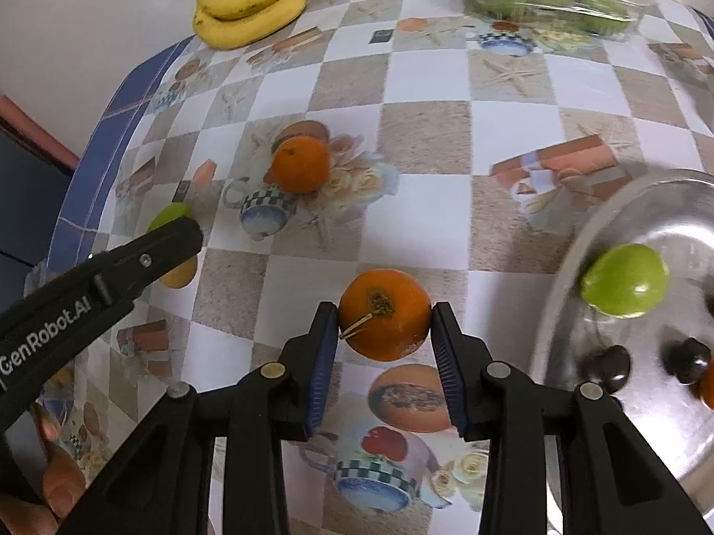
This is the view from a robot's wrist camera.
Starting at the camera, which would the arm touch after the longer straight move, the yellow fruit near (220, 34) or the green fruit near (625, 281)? The yellow fruit
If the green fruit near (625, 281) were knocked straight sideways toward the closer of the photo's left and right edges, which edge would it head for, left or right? Right
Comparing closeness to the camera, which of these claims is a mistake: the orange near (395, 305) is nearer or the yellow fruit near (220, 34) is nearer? The yellow fruit is nearer
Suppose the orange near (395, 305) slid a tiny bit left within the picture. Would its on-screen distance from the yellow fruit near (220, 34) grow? No
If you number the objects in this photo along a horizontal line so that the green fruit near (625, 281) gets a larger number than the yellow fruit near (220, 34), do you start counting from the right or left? Left
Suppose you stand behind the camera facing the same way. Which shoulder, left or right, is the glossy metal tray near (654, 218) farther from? Left
